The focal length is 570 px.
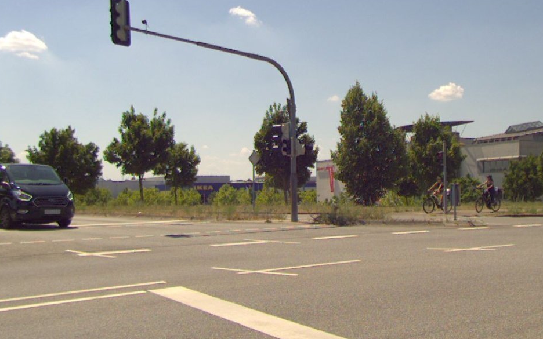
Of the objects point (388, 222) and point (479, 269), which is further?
point (388, 222)

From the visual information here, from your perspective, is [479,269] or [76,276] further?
[479,269]

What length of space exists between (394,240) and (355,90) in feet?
90.9

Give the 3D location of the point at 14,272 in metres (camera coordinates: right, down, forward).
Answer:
(-3.74, 1.44, 8.34)

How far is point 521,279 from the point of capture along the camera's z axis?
8.48m

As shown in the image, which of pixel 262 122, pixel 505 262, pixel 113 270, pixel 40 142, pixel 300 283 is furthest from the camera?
pixel 40 142

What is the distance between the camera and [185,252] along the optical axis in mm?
10626

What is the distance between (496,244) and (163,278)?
8137mm

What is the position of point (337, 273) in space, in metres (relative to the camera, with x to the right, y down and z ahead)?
(1.00, 1.52, 8.65)

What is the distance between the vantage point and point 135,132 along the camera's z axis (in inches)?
1859

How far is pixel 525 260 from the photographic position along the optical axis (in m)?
10.3

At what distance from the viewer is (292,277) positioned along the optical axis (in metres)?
8.27

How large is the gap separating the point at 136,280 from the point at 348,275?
10.0 ft

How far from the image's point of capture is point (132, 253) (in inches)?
413

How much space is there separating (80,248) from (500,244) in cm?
892

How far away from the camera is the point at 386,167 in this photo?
38.4 meters

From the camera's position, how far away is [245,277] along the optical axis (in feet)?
26.8

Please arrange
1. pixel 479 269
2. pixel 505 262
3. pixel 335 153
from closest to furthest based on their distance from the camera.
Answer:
pixel 479 269 < pixel 505 262 < pixel 335 153

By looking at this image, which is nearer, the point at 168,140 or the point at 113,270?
the point at 113,270

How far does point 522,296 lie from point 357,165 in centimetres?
3159

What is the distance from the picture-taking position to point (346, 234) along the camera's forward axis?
14.4 metres

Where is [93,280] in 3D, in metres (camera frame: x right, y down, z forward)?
(-2.43, 1.46, 7.80)

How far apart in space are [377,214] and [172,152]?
38.7 m
